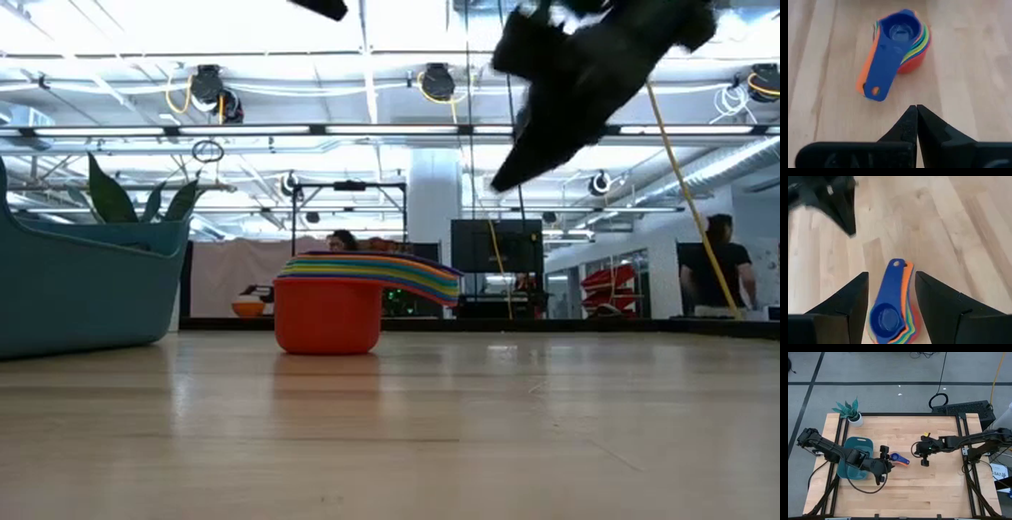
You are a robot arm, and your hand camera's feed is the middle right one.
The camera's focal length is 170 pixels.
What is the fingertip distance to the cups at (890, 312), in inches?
6.8 in.
